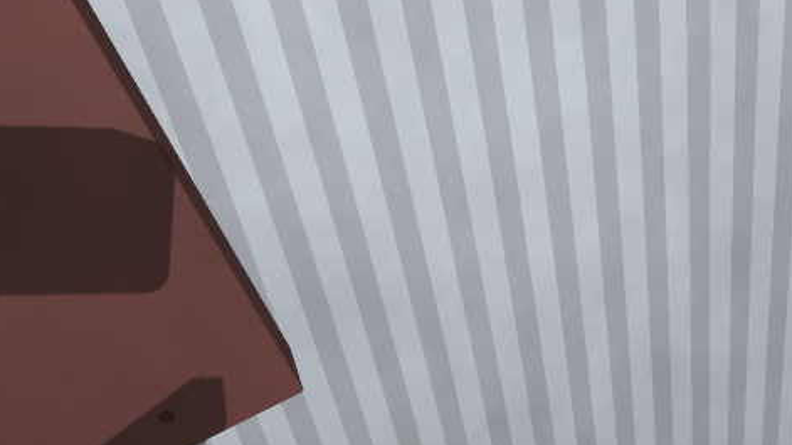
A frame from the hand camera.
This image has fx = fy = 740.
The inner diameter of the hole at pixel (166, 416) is 0.2 inches.
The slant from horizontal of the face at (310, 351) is 0°.
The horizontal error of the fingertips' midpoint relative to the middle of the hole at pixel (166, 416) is 2.6 inches.
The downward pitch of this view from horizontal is 61°.
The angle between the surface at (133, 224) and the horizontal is 0°.
